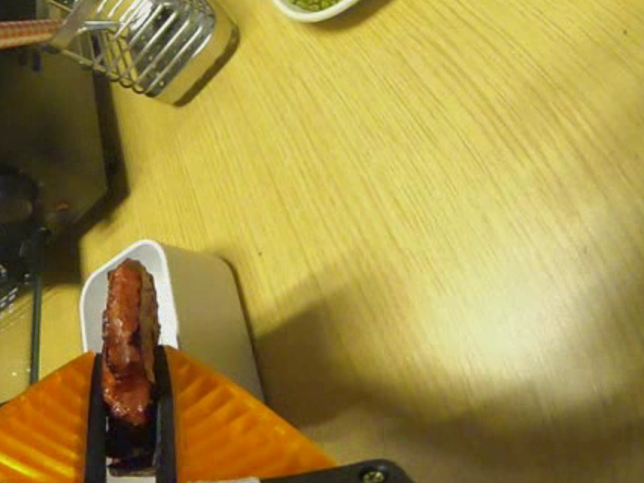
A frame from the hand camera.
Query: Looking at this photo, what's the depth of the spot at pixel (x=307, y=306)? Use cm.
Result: Around 19.7 cm.
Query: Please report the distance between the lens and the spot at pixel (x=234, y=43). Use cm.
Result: Around 25.2 cm.
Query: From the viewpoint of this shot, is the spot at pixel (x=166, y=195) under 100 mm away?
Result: No.
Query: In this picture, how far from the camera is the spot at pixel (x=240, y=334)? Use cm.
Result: Around 20.2 cm.
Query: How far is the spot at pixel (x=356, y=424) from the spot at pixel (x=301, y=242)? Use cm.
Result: Around 8.8 cm.
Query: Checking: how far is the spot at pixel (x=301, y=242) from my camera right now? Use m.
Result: Around 0.205 m.
